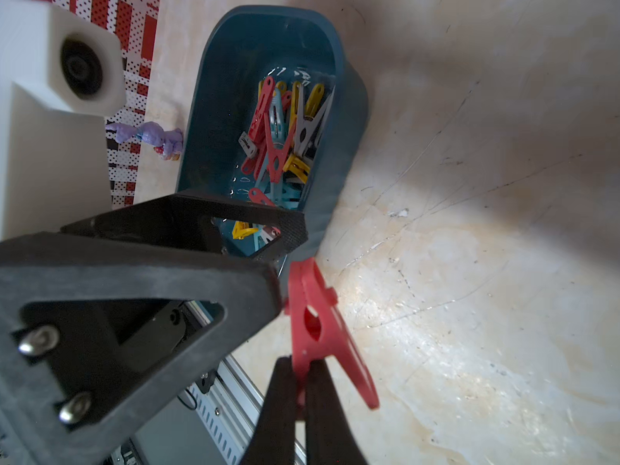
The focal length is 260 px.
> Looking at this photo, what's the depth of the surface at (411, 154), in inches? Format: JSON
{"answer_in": 7.7}
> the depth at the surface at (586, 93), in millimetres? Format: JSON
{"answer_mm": 144}
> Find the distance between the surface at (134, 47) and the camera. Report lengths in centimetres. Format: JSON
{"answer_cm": 45.1}
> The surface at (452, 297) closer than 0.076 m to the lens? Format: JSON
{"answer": false}
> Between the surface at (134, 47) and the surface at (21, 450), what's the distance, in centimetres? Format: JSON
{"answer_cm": 58.1}
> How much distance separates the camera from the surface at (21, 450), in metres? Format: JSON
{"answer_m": 0.072}
